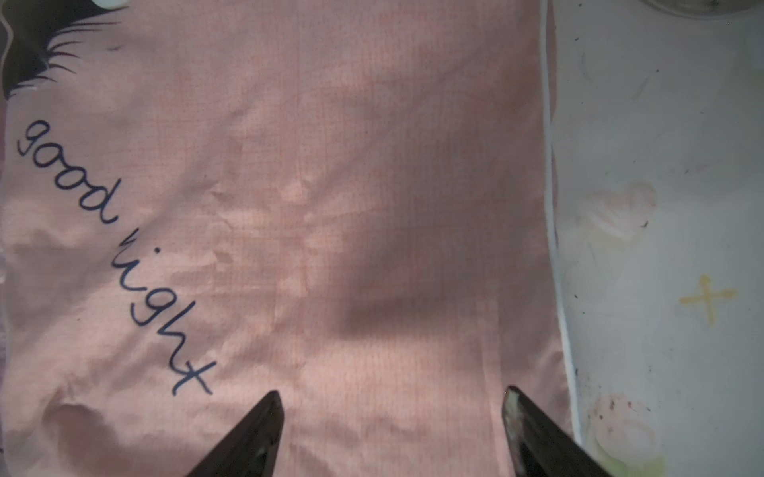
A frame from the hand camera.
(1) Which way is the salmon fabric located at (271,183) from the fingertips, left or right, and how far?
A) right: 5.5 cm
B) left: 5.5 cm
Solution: B) left: 5.5 cm
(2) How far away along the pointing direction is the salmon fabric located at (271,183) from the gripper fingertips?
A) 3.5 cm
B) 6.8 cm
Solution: B) 6.8 cm
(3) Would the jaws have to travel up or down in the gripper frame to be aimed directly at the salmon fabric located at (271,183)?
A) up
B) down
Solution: A) up
